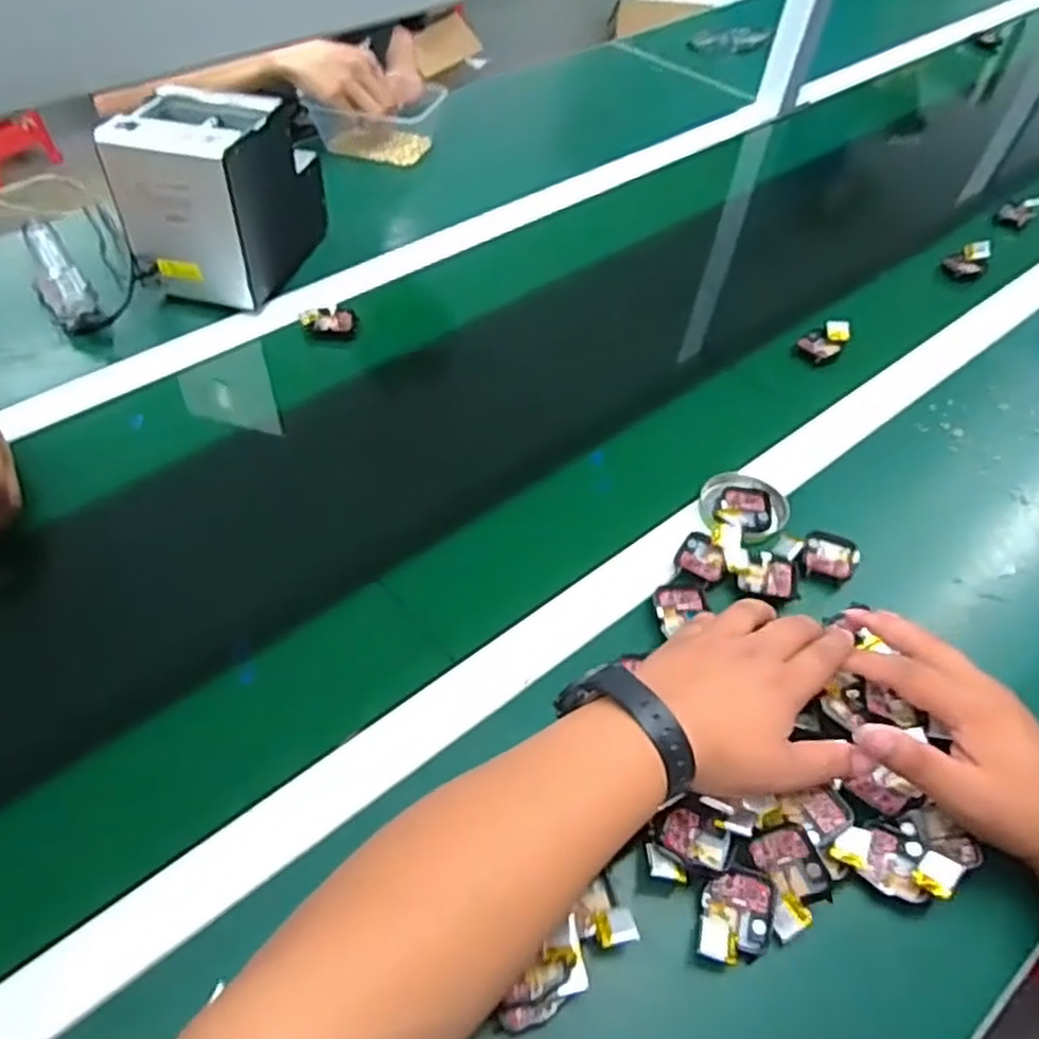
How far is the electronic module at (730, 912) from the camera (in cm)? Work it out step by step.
Edges: (732, 871), (732, 965)
Real size ≈ 5.2 cm
Size in pixels = 965 - 871 = 94 px
Focal length ≈ 740 px
Depth = focal length · real size / size in pixels = 740 · 5.2 / 94 = 40.9 cm
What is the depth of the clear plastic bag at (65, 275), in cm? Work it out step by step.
Edges: (24, 224), (93, 332)
Real size ≈ 12.9 cm
Size in pixels = √((93 - 24)² + (332 - 224)²) = 128 px
Depth = focal length · real size / size in pixels = 740 · 12.9 / 128 = 74.6 cm
